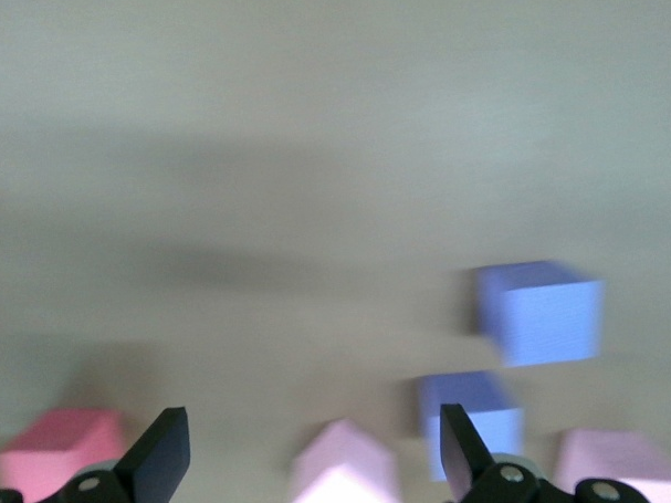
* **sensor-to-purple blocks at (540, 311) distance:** 302 millimeters
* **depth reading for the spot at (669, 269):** 348 millimeters
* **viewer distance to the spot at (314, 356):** 378 millimeters
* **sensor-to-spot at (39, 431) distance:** 362 millimeters
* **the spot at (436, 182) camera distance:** 337 millimeters
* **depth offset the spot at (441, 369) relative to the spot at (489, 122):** 54 millimeters
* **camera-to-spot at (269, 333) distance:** 374 millimeters
